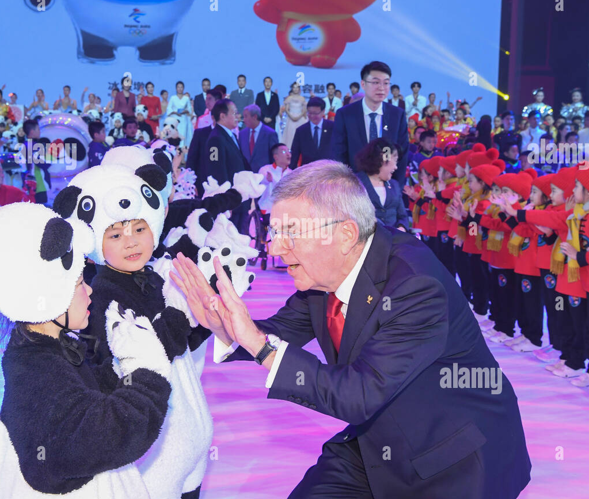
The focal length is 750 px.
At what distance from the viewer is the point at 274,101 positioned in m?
13.8

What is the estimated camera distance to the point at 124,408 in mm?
1753

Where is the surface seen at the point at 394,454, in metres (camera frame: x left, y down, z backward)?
(-0.28, 0.58, -2.10)

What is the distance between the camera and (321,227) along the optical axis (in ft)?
6.84

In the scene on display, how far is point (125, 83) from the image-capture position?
575 inches

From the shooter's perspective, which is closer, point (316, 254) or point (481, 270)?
point (316, 254)

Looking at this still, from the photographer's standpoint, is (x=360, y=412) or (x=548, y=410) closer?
(x=360, y=412)

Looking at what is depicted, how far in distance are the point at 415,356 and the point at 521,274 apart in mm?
4228

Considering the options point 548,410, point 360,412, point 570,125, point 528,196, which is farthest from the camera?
point 570,125

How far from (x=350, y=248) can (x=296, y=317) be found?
49cm

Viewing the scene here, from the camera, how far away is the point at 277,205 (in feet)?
6.96

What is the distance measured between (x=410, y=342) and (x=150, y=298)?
3.43 ft

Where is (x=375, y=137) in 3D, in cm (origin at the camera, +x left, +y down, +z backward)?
(-63, -88, -588)

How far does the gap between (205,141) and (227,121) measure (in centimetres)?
31

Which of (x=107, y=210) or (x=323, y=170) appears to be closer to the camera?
(x=323, y=170)

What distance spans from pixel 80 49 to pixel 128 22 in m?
1.19

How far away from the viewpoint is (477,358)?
217 centimetres

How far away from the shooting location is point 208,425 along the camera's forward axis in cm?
257

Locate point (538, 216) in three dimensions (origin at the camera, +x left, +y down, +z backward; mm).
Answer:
(-1771, -238, -5409)

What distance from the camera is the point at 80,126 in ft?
40.0

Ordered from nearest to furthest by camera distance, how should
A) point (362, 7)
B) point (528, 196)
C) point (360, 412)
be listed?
point (360, 412) < point (528, 196) < point (362, 7)

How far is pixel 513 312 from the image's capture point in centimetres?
623

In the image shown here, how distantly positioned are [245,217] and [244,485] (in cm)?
545
